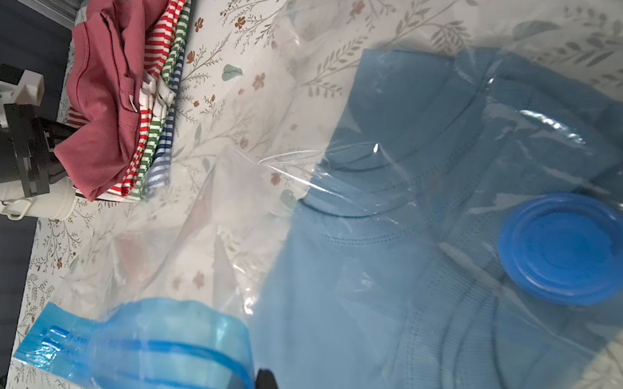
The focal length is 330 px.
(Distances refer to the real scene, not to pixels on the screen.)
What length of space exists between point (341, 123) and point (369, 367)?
0.567 feet

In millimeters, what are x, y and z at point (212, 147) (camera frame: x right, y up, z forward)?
(-110, 48, 353)

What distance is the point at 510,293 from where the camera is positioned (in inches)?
8.33

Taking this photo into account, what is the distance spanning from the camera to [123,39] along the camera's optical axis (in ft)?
1.262

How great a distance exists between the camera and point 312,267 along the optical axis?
27.2 cm

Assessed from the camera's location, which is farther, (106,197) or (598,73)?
(106,197)

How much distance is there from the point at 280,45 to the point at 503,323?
0.277 meters

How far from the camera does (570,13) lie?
0.735ft

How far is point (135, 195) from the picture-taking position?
372mm

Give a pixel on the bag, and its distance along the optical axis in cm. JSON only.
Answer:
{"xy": [413, 166], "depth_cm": 25.0}

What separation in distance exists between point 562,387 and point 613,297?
5.0cm

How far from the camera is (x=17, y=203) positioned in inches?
16.31

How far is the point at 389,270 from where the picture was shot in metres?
0.244

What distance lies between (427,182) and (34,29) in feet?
2.550

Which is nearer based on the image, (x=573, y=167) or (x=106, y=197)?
(x=573, y=167)

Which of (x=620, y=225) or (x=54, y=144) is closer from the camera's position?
(x=620, y=225)

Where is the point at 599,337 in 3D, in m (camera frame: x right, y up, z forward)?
(0.141, -0.067, 0.192)

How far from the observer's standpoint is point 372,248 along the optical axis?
0.252 metres
